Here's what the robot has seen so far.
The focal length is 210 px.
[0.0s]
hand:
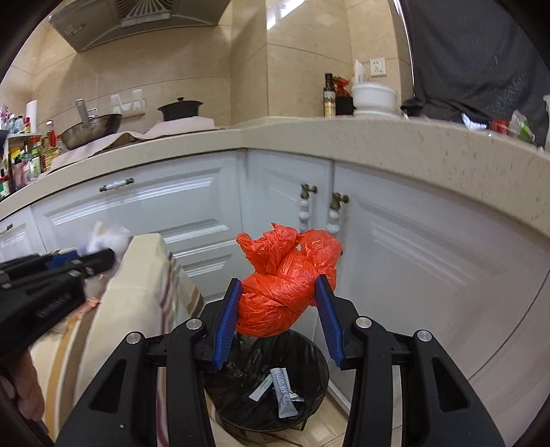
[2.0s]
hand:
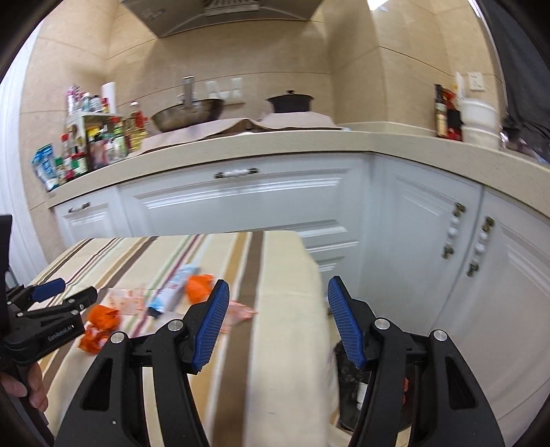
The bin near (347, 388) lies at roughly 37.0 centimeters from the camera.
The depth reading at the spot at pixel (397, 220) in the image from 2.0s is 52.8 centimeters.
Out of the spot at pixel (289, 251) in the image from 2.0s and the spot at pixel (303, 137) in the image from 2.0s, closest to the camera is the spot at pixel (289, 251) in the image from 2.0s.
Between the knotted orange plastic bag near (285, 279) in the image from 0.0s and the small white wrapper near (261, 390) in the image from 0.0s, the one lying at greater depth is the small white wrapper.
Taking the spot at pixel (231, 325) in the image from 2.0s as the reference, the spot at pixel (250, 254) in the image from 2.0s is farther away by 15.5 centimeters.
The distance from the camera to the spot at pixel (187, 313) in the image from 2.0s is 8.6 centimeters.
